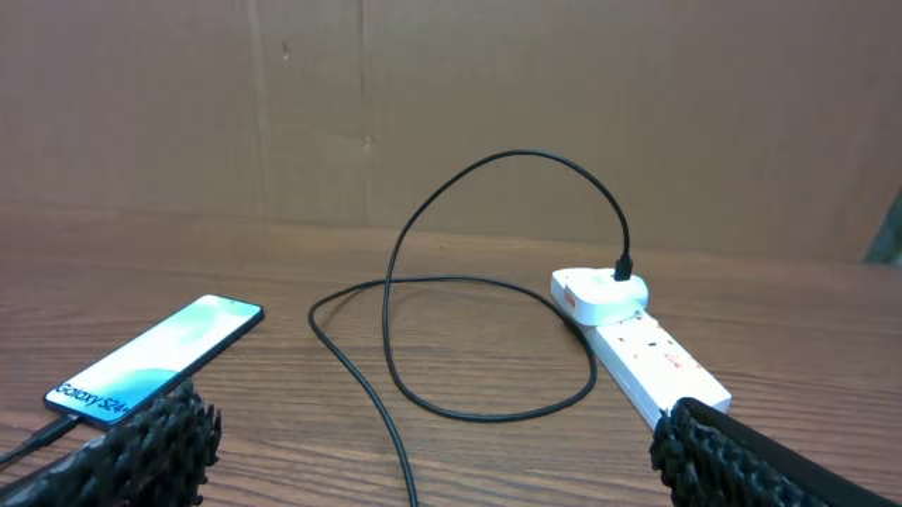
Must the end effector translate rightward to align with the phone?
Nope

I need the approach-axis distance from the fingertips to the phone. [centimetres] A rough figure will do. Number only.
21

